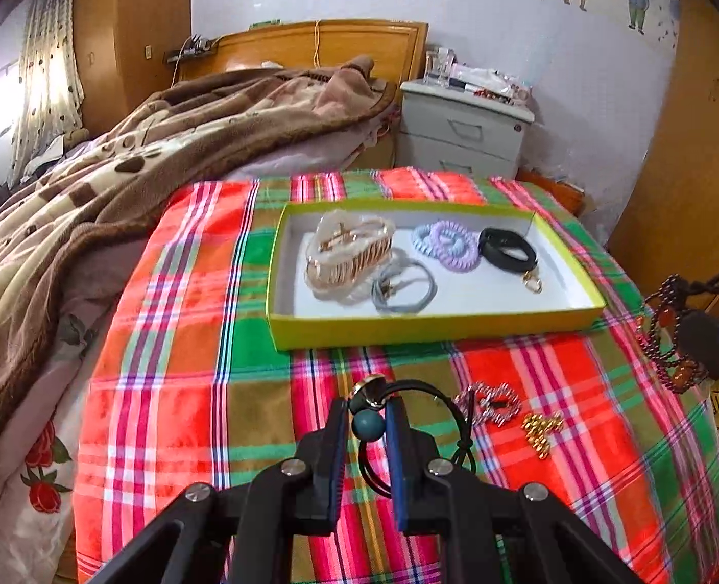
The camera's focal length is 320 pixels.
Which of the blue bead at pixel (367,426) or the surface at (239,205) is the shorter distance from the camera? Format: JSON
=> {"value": "blue bead at pixel (367,426)"}
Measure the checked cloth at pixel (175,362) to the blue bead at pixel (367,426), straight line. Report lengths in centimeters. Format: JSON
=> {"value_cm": 16.3}
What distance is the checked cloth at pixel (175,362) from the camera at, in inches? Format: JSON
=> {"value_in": 7.7}
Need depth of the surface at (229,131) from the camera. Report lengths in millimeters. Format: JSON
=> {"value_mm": 512}
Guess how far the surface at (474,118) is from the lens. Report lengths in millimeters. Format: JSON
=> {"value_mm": 775}
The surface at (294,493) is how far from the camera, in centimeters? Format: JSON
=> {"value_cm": 6.7}
